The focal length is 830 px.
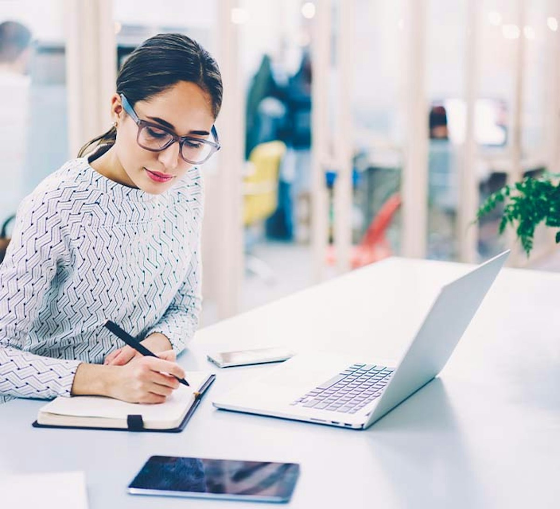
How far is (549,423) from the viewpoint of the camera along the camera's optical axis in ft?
4.11

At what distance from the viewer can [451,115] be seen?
17.5 ft

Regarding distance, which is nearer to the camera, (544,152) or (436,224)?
(436,224)

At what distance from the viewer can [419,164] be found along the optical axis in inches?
201

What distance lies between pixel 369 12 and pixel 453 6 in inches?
30.4

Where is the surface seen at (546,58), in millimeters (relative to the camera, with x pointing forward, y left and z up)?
(6527, -2100, 1546)

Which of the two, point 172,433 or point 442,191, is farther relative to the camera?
point 442,191

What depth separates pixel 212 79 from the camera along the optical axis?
1.45m

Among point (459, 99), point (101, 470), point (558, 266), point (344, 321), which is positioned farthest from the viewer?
point (558, 266)

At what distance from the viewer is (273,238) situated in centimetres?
706

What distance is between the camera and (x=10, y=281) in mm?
1352

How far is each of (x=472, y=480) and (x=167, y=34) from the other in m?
0.91

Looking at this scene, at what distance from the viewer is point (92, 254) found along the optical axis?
1457 mm

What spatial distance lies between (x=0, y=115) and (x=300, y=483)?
2087mm

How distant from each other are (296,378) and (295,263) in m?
4.79

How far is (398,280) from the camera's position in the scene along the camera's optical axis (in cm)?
223

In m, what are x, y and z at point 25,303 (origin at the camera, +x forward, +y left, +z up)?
(1.36, 0.42, -0.08)

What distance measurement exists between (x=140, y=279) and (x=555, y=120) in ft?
19.1

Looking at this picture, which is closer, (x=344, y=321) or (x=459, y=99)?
(x=344, y=321)

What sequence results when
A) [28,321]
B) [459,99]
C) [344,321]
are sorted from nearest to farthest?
[28,321] → [344,321] → [459,99]

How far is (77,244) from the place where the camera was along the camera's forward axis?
1.43 m

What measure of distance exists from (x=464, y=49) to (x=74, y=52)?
301cm

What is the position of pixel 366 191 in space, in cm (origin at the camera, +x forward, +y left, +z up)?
(536, -56, 41)
